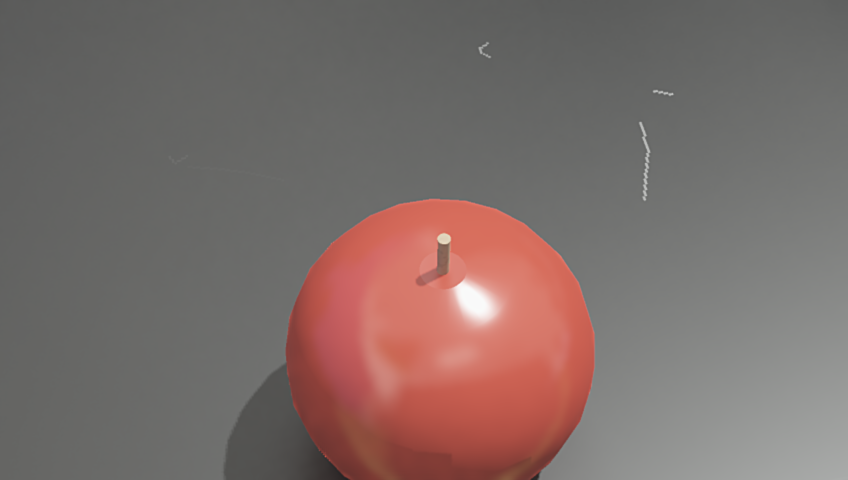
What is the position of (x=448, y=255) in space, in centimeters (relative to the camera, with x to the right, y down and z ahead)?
(0.5, 0.3, 33.5)

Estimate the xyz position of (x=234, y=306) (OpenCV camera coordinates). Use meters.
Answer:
(-0.044, 0.015, 0.406)

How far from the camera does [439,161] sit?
1.419 feet

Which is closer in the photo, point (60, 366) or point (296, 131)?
point (60, 366)

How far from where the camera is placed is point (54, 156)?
1.418ft

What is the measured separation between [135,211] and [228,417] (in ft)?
0.21

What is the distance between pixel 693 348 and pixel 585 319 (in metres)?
0.06

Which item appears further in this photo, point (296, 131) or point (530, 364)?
point (296, 131)

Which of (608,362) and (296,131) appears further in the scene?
(296,131)

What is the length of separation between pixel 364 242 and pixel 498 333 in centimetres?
3.4

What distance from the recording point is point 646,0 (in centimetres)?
46.7

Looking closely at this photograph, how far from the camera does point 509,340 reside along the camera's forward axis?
336 millimetres

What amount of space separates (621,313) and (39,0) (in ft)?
0.58

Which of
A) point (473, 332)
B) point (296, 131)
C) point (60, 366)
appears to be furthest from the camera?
point (296, 131)

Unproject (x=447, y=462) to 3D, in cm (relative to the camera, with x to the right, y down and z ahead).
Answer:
(0.5, 4.3, 33.9)

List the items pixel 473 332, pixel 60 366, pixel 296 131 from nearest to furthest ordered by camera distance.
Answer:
1. pixel 473 332
2. pixel 60 366
3. pixel 296 131

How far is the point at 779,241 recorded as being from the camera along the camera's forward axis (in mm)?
419

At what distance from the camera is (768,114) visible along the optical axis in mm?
443

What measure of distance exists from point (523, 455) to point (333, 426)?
0.04m

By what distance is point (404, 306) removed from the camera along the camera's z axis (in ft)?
1.10

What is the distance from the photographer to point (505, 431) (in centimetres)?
33.8

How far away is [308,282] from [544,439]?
0.188ft

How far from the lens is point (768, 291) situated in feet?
1.35
